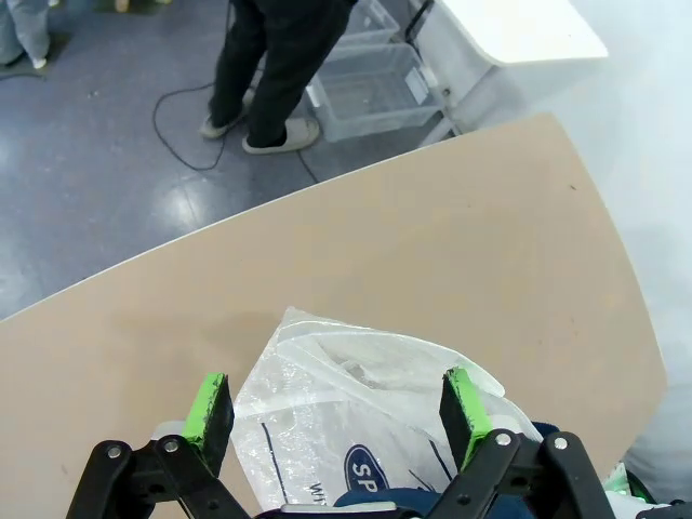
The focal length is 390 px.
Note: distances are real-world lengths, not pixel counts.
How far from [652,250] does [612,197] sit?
236 millimetres

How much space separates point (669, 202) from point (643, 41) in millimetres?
525

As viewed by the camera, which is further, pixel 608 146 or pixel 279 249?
pixel 608 146

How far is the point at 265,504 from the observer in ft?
1.08

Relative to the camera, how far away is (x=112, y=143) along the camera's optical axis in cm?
121.2

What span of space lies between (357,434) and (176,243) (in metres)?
0.26

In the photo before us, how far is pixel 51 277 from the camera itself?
1.05 metres

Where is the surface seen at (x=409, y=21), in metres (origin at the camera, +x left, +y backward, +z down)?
(-0.319, -1.685, -1.219)

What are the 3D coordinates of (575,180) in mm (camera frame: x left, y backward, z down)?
(-388, -571, -142)

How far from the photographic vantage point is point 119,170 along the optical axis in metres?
1.20

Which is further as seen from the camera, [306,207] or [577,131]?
[577,131]

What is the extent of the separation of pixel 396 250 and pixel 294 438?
22.9 centimetres

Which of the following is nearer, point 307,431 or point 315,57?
point 307,431

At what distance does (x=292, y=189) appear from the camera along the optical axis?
1.38 metres

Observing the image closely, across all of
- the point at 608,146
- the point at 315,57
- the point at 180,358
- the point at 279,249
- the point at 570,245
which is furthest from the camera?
the point at 608,146

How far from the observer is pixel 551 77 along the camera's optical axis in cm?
117.3

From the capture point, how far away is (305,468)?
345 mm

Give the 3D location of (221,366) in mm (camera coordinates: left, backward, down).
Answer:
(119, -355, 98)

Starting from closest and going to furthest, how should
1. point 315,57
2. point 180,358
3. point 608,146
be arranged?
point 180,358
point 315,57
point 608,146

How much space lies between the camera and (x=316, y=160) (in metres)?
1.43

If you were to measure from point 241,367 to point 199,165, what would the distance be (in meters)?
1.12

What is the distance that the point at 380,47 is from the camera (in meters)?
1.49

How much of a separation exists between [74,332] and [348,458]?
0.30 metres
